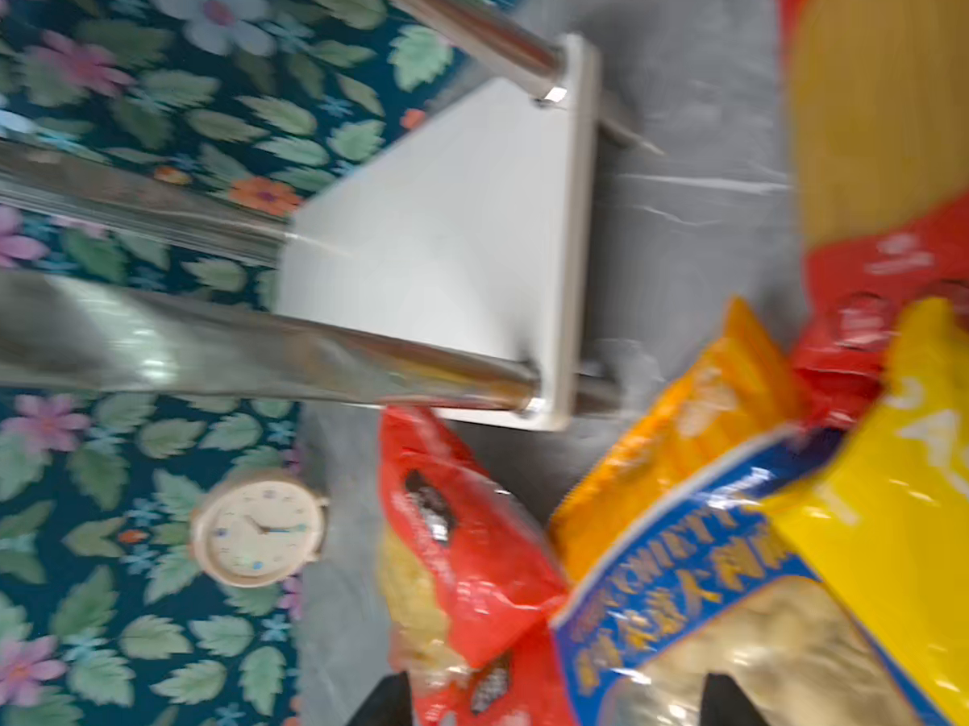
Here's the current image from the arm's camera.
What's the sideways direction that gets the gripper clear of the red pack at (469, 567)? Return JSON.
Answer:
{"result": "right"}
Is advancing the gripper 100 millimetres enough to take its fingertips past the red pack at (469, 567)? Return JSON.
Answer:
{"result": false}
